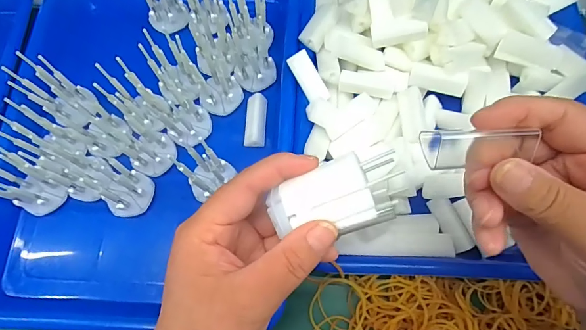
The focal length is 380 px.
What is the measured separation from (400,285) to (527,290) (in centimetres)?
9.6

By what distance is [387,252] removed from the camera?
0.280 meters

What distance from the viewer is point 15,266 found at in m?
0.309

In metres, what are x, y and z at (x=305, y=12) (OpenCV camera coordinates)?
(0.011, -0.141, 0.348)

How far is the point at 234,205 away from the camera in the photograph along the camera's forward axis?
203 millimetres

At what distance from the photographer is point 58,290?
0.992 ft

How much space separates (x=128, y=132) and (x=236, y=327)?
22.3cm

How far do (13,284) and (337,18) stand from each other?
35.4cm

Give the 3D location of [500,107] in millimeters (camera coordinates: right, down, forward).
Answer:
(99, -28, 181)

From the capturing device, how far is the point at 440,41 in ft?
1.015

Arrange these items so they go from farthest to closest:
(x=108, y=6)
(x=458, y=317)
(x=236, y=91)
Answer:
(x=108, y=6) > (x=236, y=91) > (x=458, y=317)

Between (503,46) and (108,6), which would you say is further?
(108,6)

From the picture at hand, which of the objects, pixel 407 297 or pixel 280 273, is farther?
pixel 407 297

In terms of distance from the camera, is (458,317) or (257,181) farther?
(458,317)

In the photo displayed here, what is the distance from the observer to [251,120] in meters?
0.331

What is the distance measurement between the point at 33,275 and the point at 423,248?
31.1 centimetres

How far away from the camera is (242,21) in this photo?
13.81 inches

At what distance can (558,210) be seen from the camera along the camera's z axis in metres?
0.169

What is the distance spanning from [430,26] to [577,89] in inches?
4.85

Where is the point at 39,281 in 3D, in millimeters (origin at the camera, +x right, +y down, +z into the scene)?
(-204, 94, 304)

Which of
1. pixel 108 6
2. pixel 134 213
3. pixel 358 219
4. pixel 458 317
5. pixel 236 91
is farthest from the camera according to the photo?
pixel 108 6

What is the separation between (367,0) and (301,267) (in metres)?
0.241

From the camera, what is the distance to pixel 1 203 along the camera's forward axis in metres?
0.309
